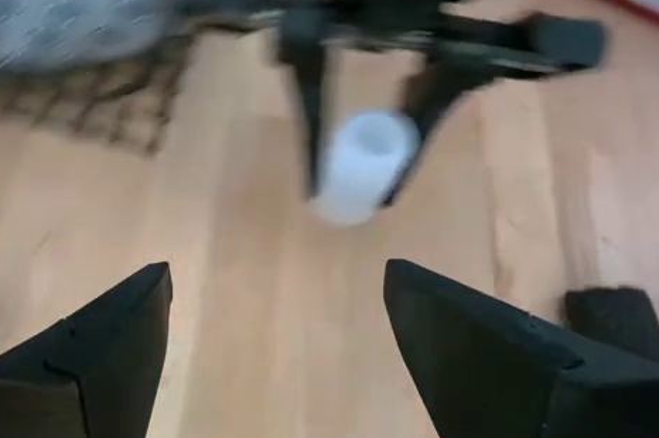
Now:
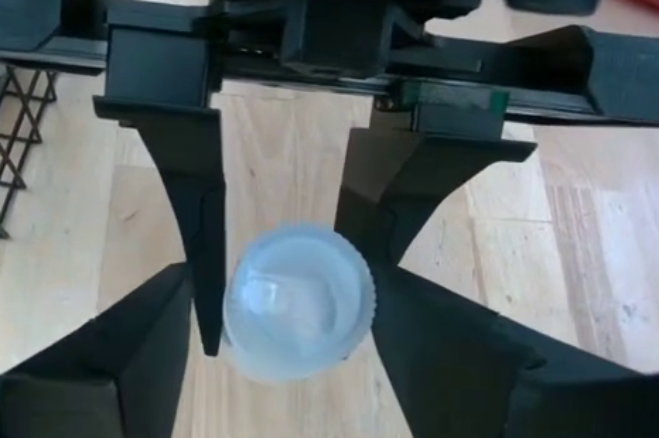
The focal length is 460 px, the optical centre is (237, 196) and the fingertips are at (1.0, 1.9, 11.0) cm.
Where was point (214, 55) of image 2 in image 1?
[321, 23]
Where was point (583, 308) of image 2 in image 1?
[570, 236]
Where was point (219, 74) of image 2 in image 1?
[322, 34]
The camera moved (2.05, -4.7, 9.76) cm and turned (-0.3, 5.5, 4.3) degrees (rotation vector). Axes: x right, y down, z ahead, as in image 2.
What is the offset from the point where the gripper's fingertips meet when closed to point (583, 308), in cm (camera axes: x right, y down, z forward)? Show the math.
Same point in image 1: (570, 236)
Lens distortion: small
Corrected for the turn = (570, 236) rotated by (0.3, -5.5, -4.3) degrees = (509, 209)
Parallax in y = 209 - 308 = -99 px
Pixels from centre = 209 - 196 = 13 px
Depth = (focal length × move down - pixels from centre × move ahead) / parallax = (460 × (-4.7) - 13 × 9.76) / (-99) = (-2162 - 126.88) / (-99) = -2288.88 / (-99) = 23.1 cm
Right of the camera ≈ 17.7 cm
Down from the camera ≈ 5.7 cm
Offset = (right, down, depth) - fingertips = (17.7, 5.7, 23.1) - (1.0, 1.9, 11.0) = (16.7, 3.8, 12.1) cm
Between the fingers? no
